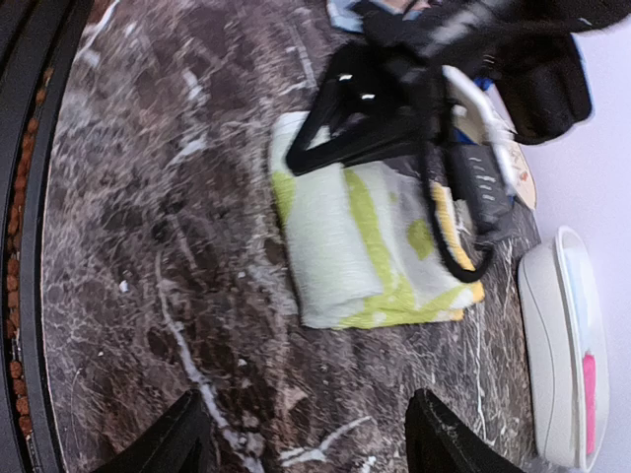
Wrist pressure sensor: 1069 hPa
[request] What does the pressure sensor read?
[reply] The wrist pressure sensor reads 1069 hPa.
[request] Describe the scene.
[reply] A folded white and yellow-green cloth lies on a dark, marble-patterned surface, with a black robotic gripper reaching over it from the top. A white container with something pink inside sits at the right. Two dark gripper tips show at the bottom edge.
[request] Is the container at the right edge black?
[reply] No, it's white.
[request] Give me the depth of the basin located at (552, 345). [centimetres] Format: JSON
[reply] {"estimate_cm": 32.6}
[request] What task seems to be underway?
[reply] A robot appears to be folding or handling a piece of cloth on a table.
